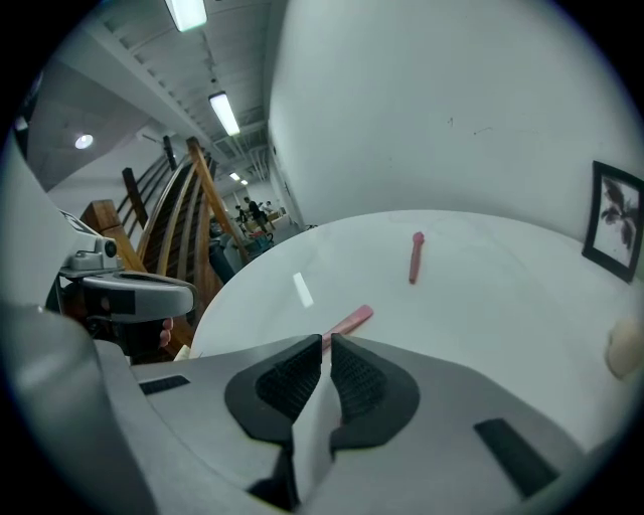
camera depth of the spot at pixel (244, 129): 2103 millimeters
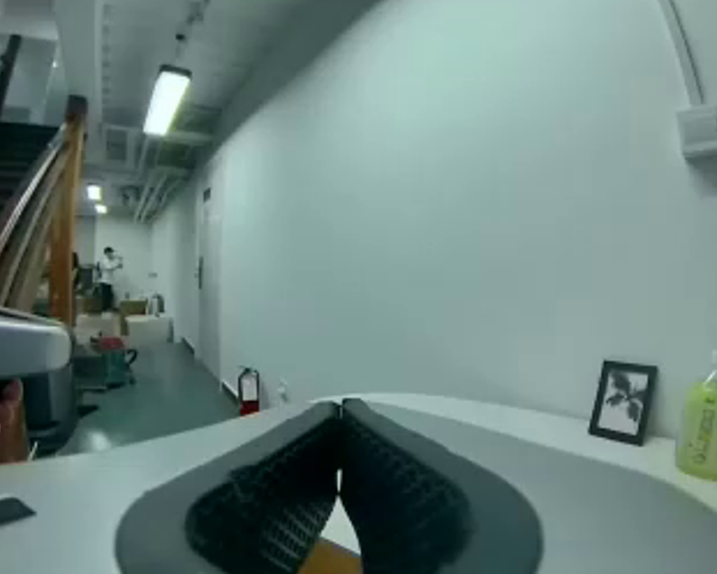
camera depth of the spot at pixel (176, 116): 3008 millimeters
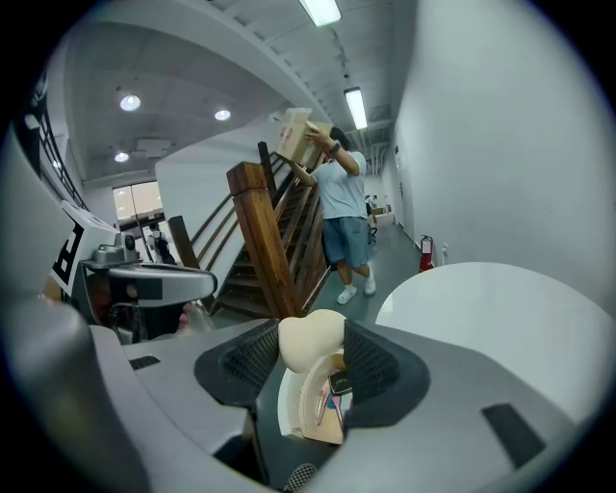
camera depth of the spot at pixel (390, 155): 3233 millimeters
